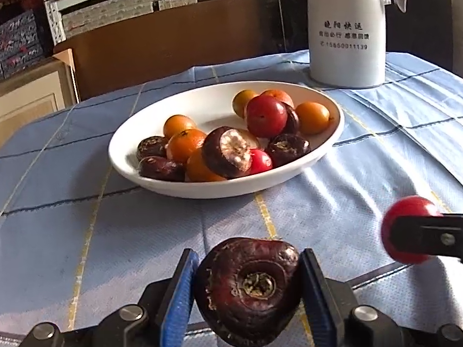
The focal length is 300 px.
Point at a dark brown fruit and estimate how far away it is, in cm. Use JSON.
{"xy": [155, 167], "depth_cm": 23.9}
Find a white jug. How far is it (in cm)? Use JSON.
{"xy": [347, 16], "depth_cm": 39.8}
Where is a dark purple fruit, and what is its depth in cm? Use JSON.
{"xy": [247, 290], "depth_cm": 10.6}
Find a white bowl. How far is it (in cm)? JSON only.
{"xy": [209, 106], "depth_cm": 41.1}
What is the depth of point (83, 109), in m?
0.540
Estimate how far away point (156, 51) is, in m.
1.076
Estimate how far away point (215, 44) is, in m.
1.118
